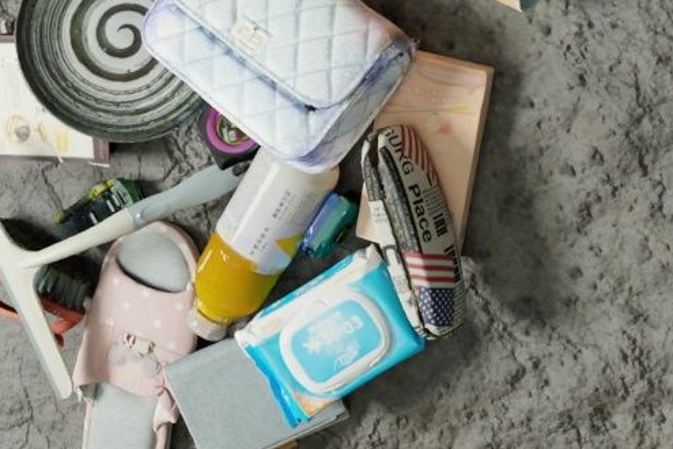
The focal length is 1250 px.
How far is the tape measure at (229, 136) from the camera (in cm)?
102.9
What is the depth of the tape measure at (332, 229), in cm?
100.0
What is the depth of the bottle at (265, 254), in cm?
102.1
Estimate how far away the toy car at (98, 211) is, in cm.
110.9
